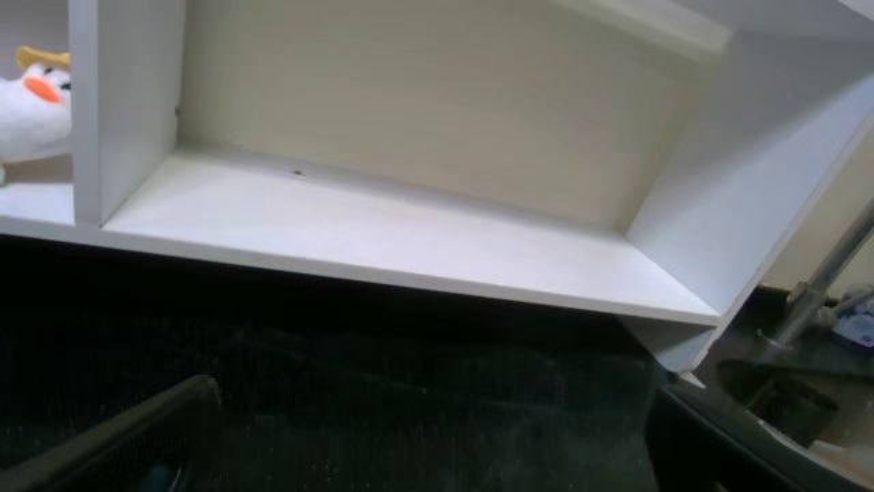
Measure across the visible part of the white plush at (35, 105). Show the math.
True size ≈ 6.1 cm
Edges: (35, 63), (35, 159)
Apparent size = 159 − 63 = 96 px
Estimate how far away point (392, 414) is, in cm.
32.6
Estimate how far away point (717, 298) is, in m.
0.465
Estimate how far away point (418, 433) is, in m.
0.318
